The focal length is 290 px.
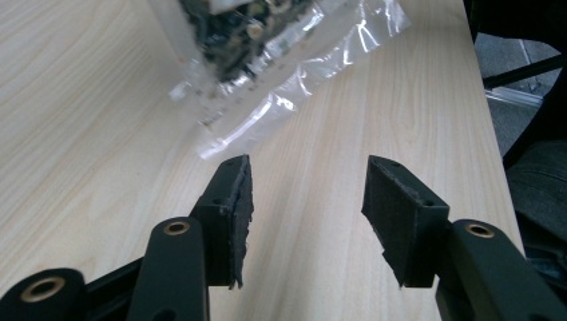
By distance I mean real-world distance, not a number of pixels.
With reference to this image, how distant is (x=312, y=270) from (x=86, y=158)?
0.15m

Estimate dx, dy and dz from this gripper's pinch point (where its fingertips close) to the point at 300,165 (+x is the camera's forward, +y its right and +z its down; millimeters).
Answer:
(82, 1, -4)

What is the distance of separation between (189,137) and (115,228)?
2.84 inches

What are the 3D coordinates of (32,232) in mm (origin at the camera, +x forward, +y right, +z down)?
(154, -135, 38)

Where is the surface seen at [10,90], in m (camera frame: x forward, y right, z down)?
(0.207, -0.196, -0.050)

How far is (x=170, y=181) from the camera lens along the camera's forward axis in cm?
17.9

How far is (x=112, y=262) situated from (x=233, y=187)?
0.363 ft

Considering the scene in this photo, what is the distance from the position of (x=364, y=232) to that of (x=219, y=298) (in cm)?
8.9

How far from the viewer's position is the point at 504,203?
0.20m

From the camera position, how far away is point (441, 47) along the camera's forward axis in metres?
0.29

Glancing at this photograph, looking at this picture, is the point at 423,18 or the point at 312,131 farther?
the point at 423,18

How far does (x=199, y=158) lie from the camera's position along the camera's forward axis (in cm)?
19.0

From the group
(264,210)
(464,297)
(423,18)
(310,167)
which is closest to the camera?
(464,297)

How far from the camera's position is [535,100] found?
1276 mm

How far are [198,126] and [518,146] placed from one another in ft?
1.51

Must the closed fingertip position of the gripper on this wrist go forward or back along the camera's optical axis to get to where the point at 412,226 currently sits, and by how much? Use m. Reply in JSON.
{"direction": "back", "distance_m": 0.041}

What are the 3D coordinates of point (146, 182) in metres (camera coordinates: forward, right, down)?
(0.177, -0.084, 0.013)

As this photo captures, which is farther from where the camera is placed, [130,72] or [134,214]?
[130,72]

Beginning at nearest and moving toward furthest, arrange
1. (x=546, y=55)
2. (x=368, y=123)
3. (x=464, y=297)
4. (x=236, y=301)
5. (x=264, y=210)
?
(x=464, y=297) → (x=236, y=301) → (x=264, y=210) → (x=368, y=123) → (x=546, y=55)

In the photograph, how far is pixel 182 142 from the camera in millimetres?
196

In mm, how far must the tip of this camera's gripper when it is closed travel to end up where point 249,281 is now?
73

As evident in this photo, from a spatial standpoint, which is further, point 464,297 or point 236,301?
point 236,301

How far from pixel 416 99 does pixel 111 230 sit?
24.0cm

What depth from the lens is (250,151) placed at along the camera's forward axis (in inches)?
7.76

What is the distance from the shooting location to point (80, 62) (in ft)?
0.75

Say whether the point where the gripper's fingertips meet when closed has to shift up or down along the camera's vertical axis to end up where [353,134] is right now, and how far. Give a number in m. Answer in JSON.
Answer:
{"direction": "up", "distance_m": 0.027}

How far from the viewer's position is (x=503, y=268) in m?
0.06
